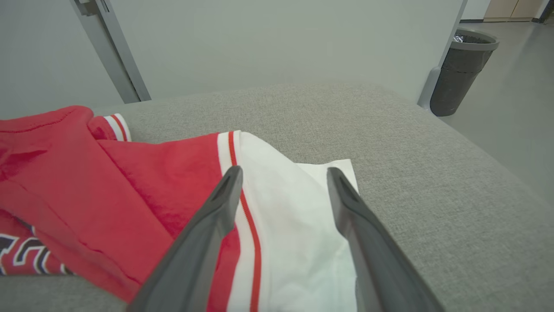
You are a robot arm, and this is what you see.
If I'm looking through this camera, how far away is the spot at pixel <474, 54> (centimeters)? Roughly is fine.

Approximately 74 centimeters

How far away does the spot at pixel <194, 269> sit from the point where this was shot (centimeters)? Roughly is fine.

Approximately 6 centimeters

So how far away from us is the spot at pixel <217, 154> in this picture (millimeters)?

Approximately 151 millimeters

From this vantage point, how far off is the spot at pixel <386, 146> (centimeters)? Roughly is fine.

Approximately 22 centimeters

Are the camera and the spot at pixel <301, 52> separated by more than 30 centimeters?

Yes

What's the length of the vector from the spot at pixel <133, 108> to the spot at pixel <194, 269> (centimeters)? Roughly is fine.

Approximately 32 centimeters

